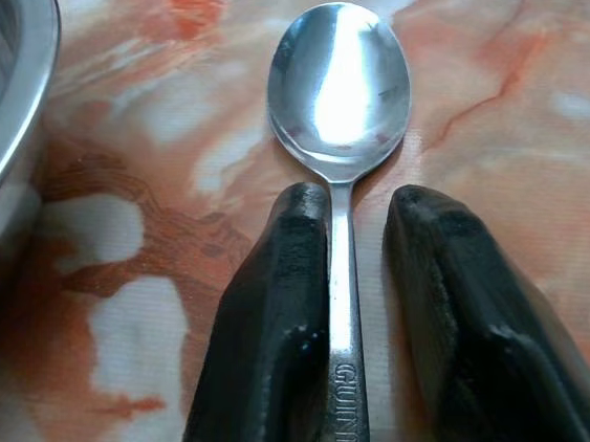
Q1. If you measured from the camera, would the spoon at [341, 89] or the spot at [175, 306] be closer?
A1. the spot at [175, 306]

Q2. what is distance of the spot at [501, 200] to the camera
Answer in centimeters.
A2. 10.7 cm

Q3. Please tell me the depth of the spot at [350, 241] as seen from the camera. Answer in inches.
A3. 4.1 in

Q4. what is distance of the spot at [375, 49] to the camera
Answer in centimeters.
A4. 13.2 cm

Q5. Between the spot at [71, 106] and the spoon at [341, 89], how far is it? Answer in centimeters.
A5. 8.4 cm

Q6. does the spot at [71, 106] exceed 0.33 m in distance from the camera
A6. nope

